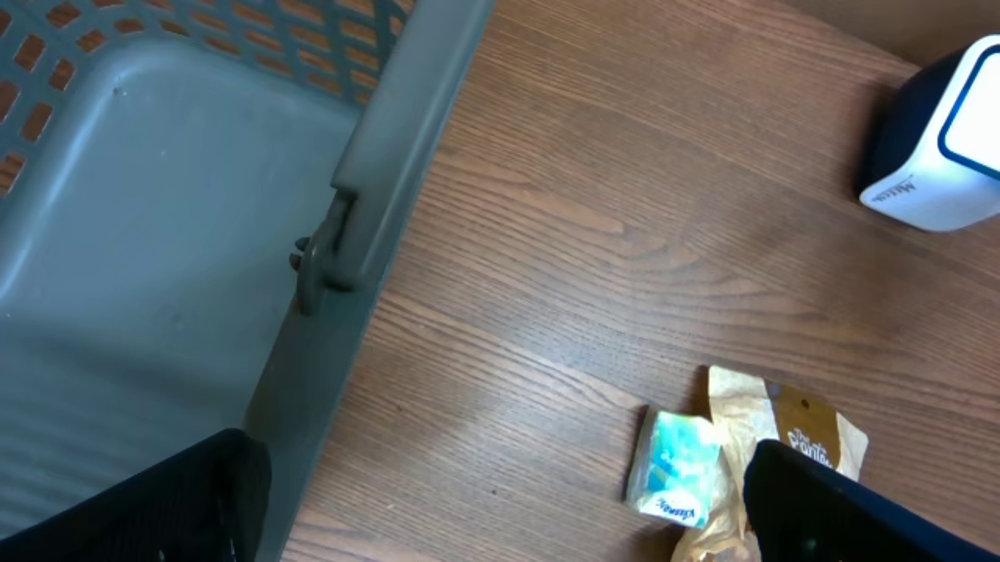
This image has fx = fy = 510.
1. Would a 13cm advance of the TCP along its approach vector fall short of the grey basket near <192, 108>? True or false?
true
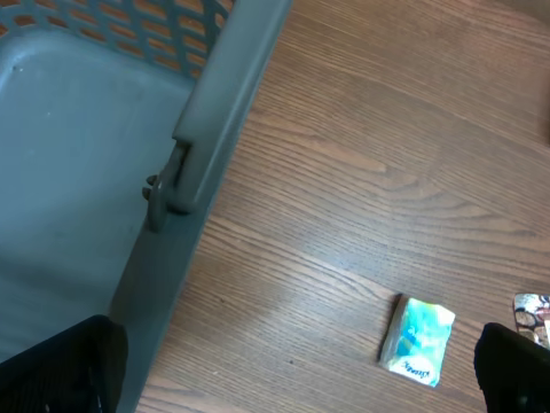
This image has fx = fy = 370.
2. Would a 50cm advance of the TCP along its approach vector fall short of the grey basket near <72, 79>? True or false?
false
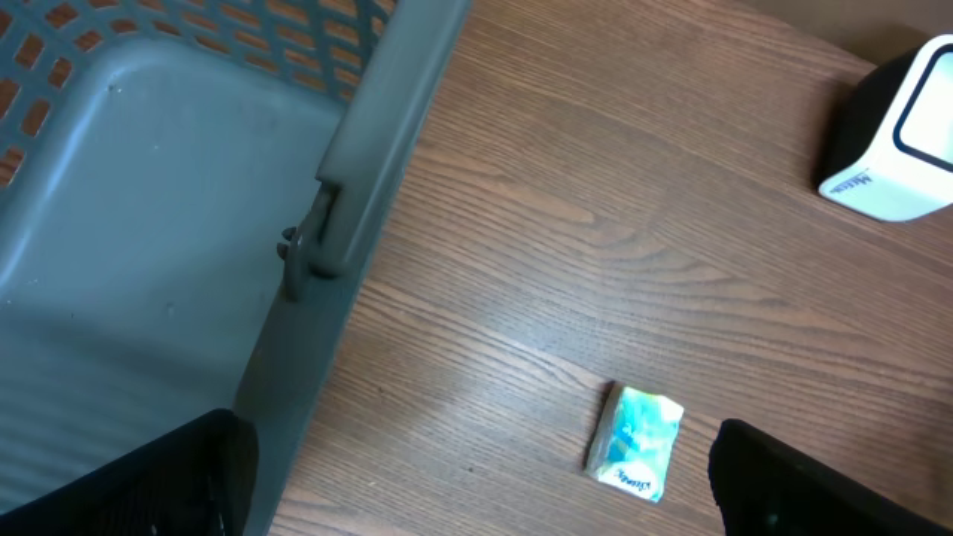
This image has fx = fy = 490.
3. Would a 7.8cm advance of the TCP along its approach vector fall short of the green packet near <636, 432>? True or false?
true
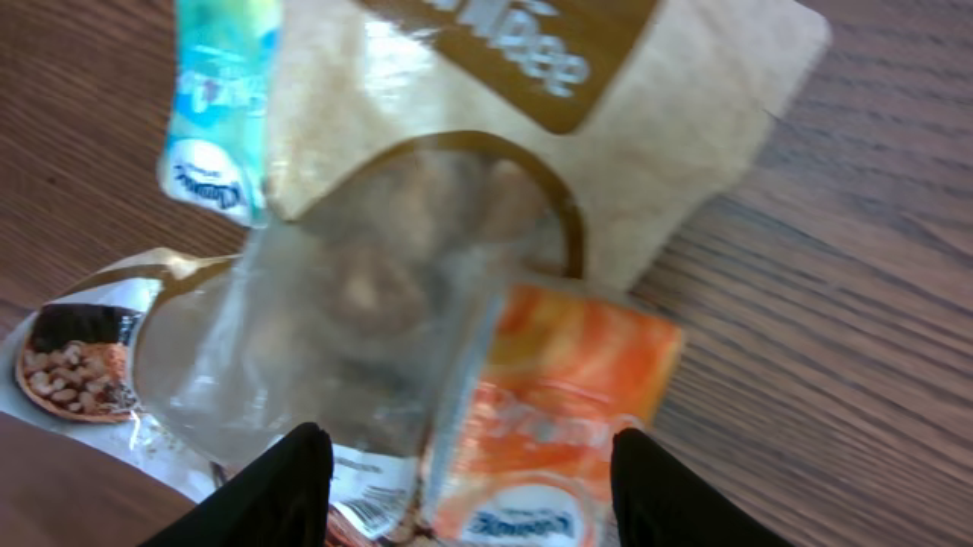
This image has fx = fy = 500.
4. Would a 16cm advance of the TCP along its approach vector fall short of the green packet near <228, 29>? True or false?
false
